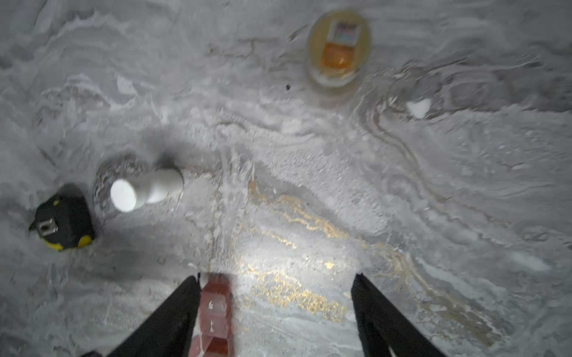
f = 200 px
Query: Which way should the camera turn, right or left, for the white bottle at column 158, row 186 to still be visible after whatever is at the centre of the current view has left the frame?
A: left B: right
Result: A: left
Query: Scanning the image right to left, which of the white bottle at column 158, row 186 or the tape measure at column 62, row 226 would the arm reach last?
A: the white bottle B: the tape measure
Result: B: the tape measure
Query: In the camera image, with column numbers increasing leftward, does the tape measure have a smaller or larger column number than the gripper?
A: larger B: smaller
Result: A: larger
